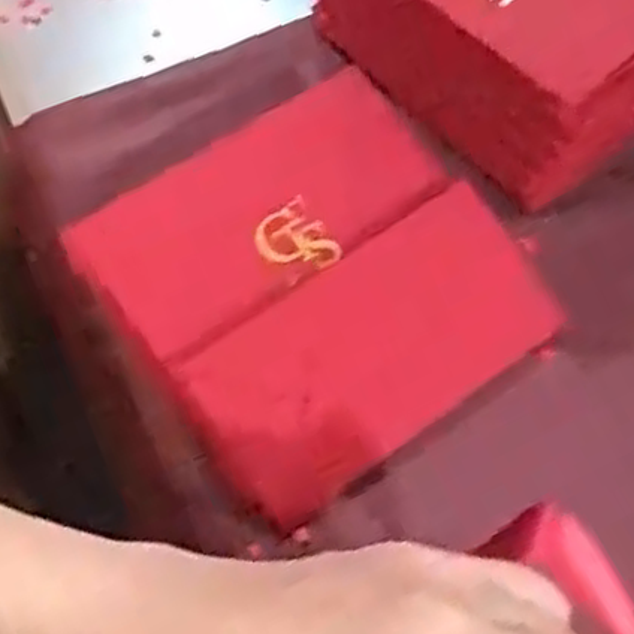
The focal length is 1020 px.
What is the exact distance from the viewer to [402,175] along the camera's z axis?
41.4cm

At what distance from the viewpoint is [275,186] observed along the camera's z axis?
40.7 cm

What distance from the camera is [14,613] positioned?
254mm

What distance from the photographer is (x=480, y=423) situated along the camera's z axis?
39.0 centimetres

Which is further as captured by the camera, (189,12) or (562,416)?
(189,12)

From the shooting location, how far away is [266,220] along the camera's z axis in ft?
1.315

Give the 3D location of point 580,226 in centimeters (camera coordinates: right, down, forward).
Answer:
(11.0, -3.8, 42.4)

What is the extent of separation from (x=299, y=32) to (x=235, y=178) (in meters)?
0.111

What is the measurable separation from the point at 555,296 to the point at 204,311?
141 millimetres

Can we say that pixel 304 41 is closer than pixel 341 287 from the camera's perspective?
No

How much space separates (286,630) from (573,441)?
0.192 meters

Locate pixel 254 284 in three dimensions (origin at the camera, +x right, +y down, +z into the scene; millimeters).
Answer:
(-24, -12, 389)

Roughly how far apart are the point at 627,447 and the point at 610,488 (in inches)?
0.68

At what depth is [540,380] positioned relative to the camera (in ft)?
1.303

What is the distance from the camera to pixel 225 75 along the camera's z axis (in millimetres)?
466

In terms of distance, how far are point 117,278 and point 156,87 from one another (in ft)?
0.383

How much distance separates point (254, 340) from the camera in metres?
0.377

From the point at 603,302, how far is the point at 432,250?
0.074 metres

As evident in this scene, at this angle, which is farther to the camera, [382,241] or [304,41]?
[304,41]

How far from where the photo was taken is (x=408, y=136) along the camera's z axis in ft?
1.383

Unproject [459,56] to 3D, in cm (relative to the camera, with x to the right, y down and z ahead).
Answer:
(5.8, -10.6, 41.0)
